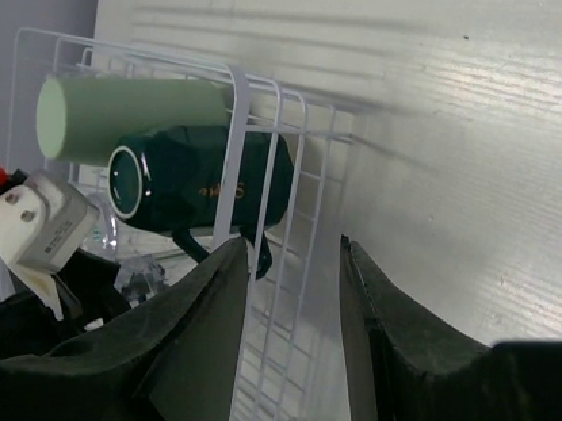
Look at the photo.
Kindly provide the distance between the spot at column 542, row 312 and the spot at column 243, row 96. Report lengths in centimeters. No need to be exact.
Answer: 20
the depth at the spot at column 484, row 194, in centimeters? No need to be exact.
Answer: 30
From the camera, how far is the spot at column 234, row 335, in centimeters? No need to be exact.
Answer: 14
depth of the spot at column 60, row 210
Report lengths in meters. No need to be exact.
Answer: 0.27
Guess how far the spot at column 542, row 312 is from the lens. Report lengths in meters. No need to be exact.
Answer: 0.28
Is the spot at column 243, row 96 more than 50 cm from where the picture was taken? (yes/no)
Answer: no
